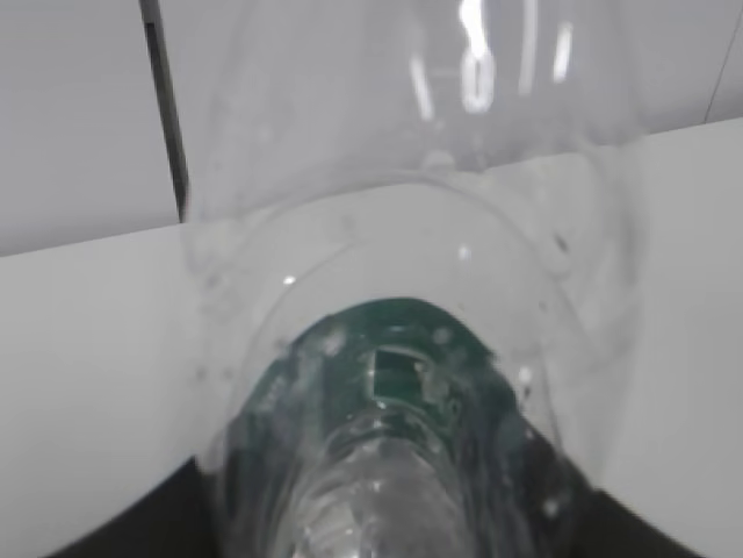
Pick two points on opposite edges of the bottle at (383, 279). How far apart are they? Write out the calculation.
Physical span ≈ 19.5 cm
Edge pixels: (197, 279), (636, 279)
Apparent span = 636 - 197 = 439 px
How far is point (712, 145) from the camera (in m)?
0.382
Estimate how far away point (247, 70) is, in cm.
27.1
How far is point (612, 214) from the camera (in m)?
0.310
